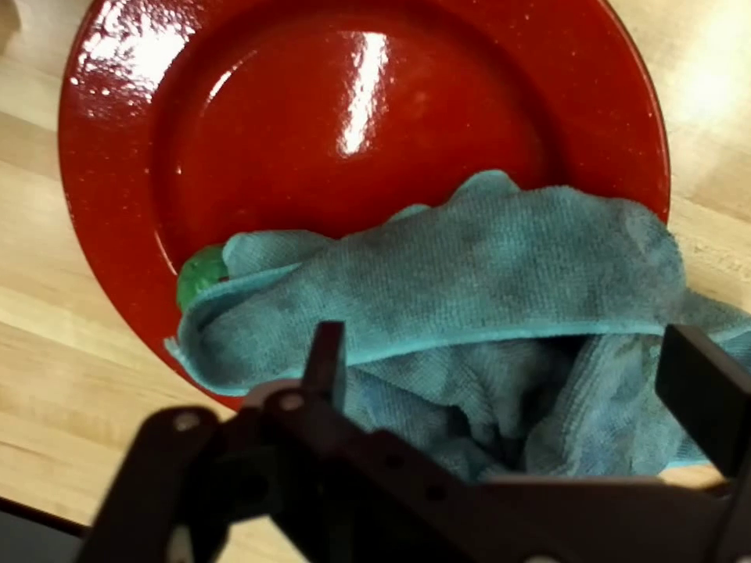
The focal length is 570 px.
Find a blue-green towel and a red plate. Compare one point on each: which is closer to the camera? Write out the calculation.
Blue-green towel: pixel (445, 274), depth ≈ 20.8 cm
Red plate: pixel (359, 87), depth ≈ 23.7 cm
Depths: 20.8 < 23.7
Closer to the camera: blue-green towel
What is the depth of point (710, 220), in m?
0.249
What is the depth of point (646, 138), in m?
0.213
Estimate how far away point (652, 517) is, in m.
0.087
